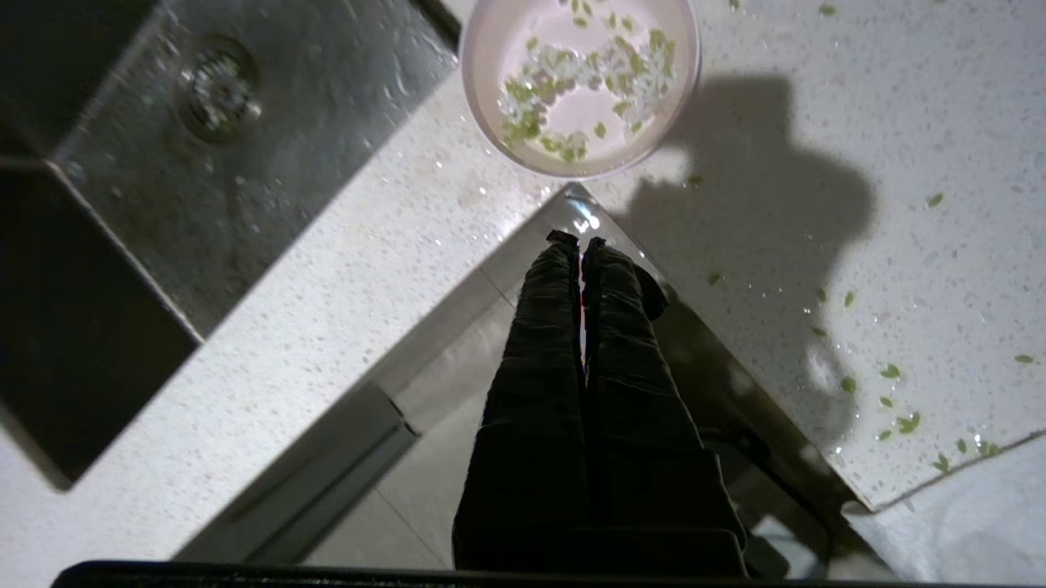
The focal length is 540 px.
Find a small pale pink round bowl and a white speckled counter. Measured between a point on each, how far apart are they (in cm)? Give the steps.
Small pale pink round bowl: pixel (579, 85), depth ≈ 29.3 cm
White speckled counter: pixel (818, 246), depth ≈ 29.4 cm
Offset across the image ≈ 15.9 cm
Depth offset = 29.4 − 29.3 = 0.1 cm
Distance = √(offset across the image² + depth offset²) = √(15.9² + 0.1²) = 15.9 cm
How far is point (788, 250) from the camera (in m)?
0.298
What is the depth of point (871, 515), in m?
0.310
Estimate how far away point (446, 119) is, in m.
0.325
